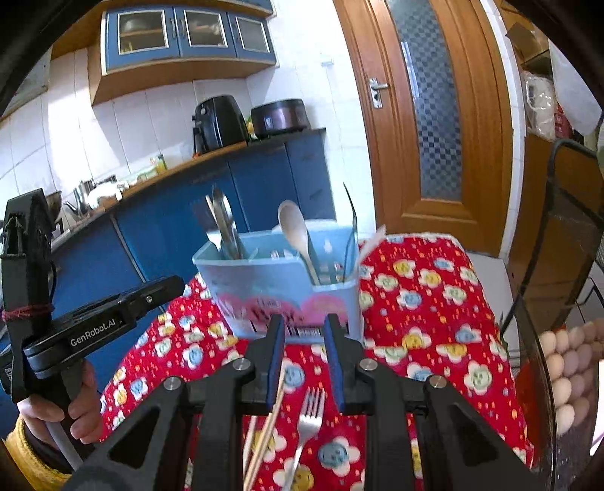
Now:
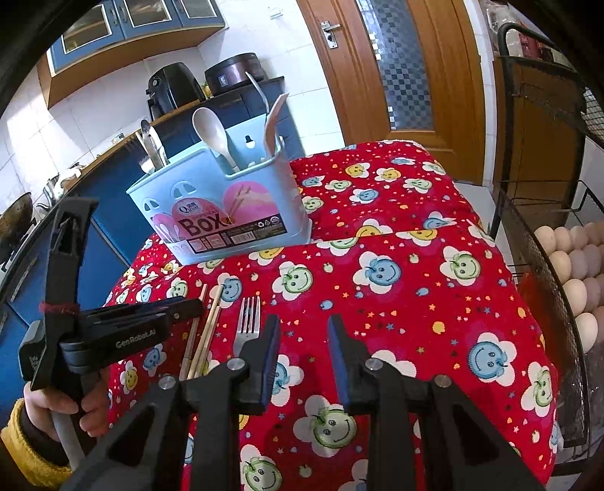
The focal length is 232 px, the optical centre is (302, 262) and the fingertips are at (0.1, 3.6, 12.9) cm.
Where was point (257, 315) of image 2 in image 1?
[321, 405]
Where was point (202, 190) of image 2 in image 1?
[284, 292]
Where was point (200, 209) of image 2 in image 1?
[278, 306]
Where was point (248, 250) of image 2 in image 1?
[311, 342]
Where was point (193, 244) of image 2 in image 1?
[255, 325]
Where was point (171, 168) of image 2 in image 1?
[256, 265]
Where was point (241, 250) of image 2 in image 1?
[303, 341]
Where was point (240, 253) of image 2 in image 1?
[302, 343]
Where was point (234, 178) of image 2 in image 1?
[319, 292]
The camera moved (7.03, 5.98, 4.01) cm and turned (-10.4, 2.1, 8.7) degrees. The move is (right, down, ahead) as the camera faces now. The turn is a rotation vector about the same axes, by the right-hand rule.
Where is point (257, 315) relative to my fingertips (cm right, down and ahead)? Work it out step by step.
Same point in image 1: (321, 405)
Lens distortion: too large to triangulate
Estimated depth ≈ 19.5 cm
Right of the camera ≈ -3.9 cm
Down from the camera ≈ 4.6 cm
From the fingertips = (right, down, depth) - fingertips = (-3.9, 4.6, 19.5) - (0.1, 3.6, 12.9) = (-4.0, 1.0, 6.6) cm
Is that point where the fingertips would close? no
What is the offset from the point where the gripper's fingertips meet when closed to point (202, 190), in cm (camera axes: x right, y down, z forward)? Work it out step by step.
Same point in image 1: (284, 292)
Lens distortion: too large to triangulate
Estimated depth ≈ 20.0 cm
Right of the camera ≈ -9.7 cm
Down from the camera ≈ -6.9 cm
From the fingertips = (right, down, depth) - fingertips = (-9.7, -6.9, 20.0) - (0.1, 3.6, 12.9) = (-9.8, -10.5, 7.1) cm
Is that point where the fingertips would close? no
